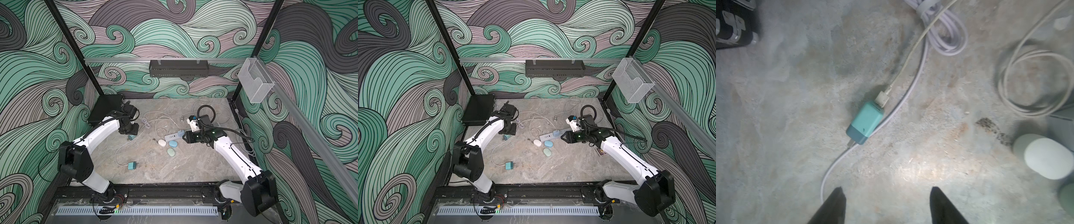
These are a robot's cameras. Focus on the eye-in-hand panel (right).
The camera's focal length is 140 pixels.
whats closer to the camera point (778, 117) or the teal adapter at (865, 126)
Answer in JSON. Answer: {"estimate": "teal adapter at (865, 126)"}
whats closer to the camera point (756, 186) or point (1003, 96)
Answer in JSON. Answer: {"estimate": "point (1003, 96)"}
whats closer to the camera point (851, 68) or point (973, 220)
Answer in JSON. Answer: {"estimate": "point (851, 68)"}
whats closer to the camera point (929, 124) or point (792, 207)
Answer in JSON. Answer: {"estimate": "point (929, 124)"}
